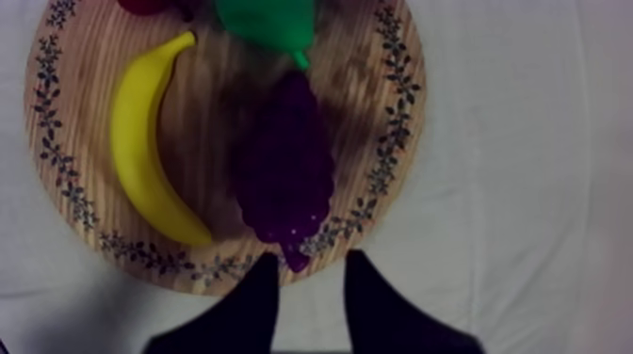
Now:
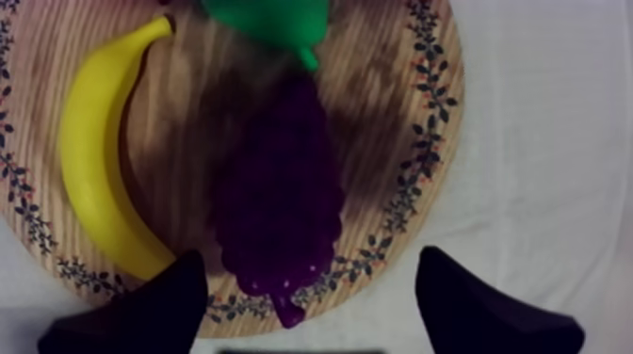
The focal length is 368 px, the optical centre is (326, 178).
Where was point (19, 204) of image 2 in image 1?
[65, 188]
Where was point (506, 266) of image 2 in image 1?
[480, 227]
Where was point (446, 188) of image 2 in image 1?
[418, 159]
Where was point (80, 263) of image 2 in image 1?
[119, 235]
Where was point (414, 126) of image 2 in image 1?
[387, 108]
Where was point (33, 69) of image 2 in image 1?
[79, 75]
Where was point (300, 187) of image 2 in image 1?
[300, 153]
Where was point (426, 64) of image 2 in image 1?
[393, 59]
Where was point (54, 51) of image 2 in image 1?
[96, 61]
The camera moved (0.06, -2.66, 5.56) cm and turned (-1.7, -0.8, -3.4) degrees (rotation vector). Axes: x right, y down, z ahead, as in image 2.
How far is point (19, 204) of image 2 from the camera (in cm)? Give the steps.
In image 1: (65, 188)
Lens distortion: too large to triangulate
Estimated depth ≈ 16.5 cm
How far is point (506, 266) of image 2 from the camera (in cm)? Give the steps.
In image 1: (480, 227)
Lens distortion: too large to triangulate
Estimated depth ≈ 26.8 cm
